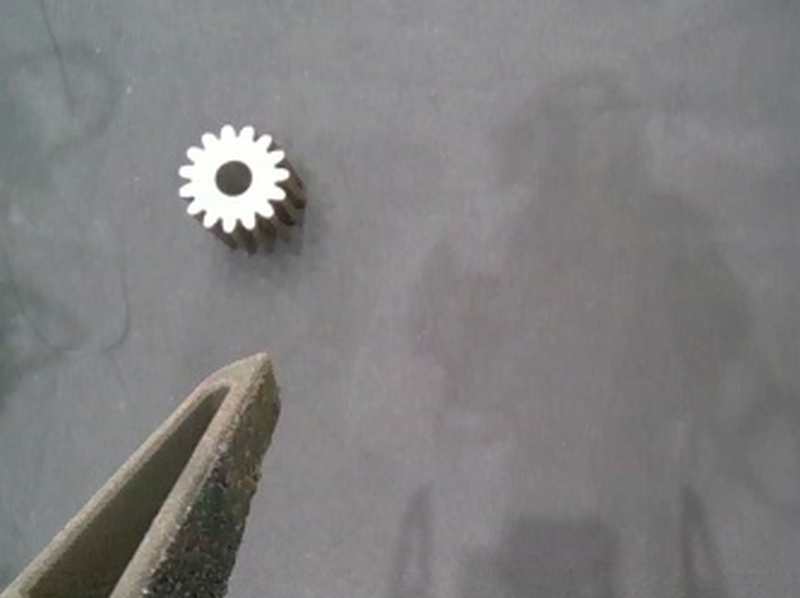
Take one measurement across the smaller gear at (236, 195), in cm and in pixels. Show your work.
Physical span ≈ 4.0 cm
Edges: (209, 227), (278, 147)
Span in the image = √((278 − 209)² + (227 − 147)²) = 106 px
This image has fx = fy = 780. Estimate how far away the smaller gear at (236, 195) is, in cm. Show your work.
Distance = focal length × physical span / span in the image = 780 × 4.0 / 106 = 29.4 cm
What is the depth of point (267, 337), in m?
0.316
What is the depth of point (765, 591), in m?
0.301
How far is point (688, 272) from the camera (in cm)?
31.6
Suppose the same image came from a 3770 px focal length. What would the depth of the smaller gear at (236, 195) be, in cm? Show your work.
Distance = focal length × physical span / span in the image = 3770 × 4.0 / 106 = 142.3 cm
